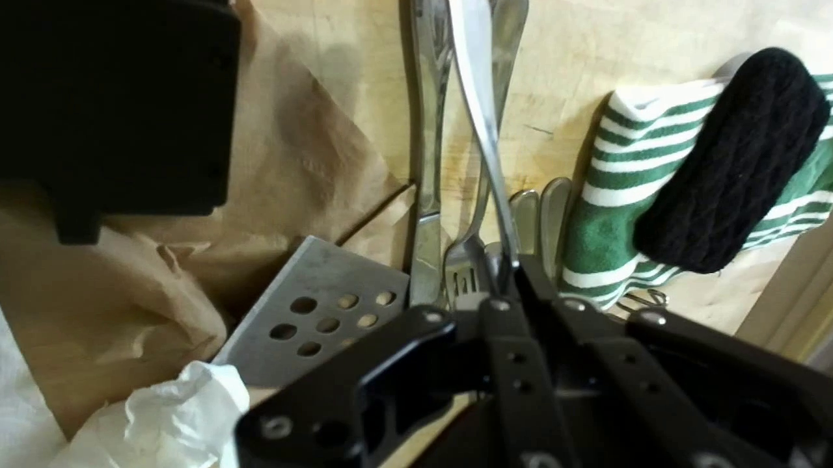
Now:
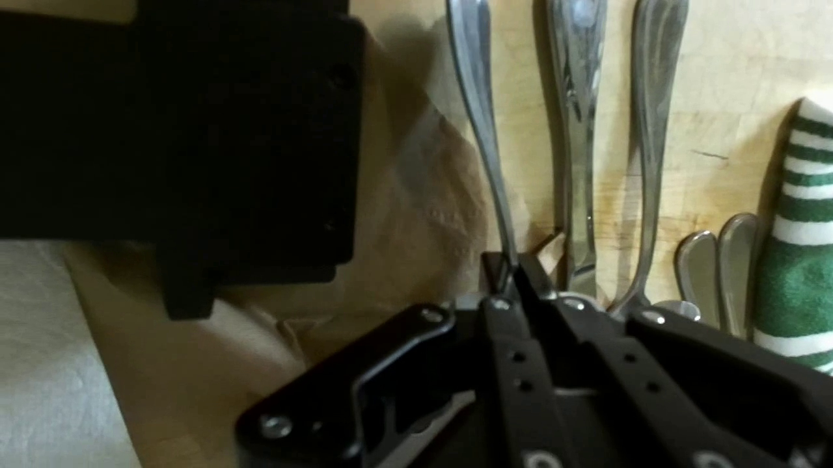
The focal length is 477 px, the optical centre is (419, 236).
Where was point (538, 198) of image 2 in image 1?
[396, 154]
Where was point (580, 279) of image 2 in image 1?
[428, 222]
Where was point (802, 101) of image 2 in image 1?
[612, 94]
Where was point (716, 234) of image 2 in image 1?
[539, 192]
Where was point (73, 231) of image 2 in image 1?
out of view
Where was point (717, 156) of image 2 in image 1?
[544, 131]
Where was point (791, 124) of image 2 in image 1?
[602, 111]
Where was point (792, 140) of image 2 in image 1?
[601, 124]
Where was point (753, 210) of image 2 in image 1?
[569, 176]
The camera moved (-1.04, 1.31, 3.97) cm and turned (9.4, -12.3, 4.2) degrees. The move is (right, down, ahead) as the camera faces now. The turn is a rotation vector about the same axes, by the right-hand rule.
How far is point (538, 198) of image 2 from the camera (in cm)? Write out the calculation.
Same point in image 1: (396, 154)
Lens distortion: small
Without the rotation = (396, 154) rotated by (-9.4, 12.3, -4.2) degrees = (496, 231)
Disparity in x = 496 - 538 = -42 px
Pixels from centre = 496 - 419 = 77 px
Depth = (focal length * move right - pixels from centre * move ahead) / disparity = (477 * (-1.04) - 77 * 3.97) / (-42) = (-496.08 - 305.69) / (-42) = -801.77 / (-42) = 19.1 cm
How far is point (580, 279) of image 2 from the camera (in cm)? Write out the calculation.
Same point in image 1: (428, 222)
Lens distortion: small
Without the rotation = (428, 222) rotated by (-9.4, 12.3, -4.2) degrees = (535, 297)
Disparity in x = 535 - 580 = -45 px
Pixels from centre = 535 - 419 = 116 px
Depth = (focal length * move right - pixels from centre * move ahead) / disparity = (477 * (-1.04) - 116 * 3.97) / (-45) = (-496.08 - 460.52) / (-45) = -956.6 / (-45) = 21.3 cm
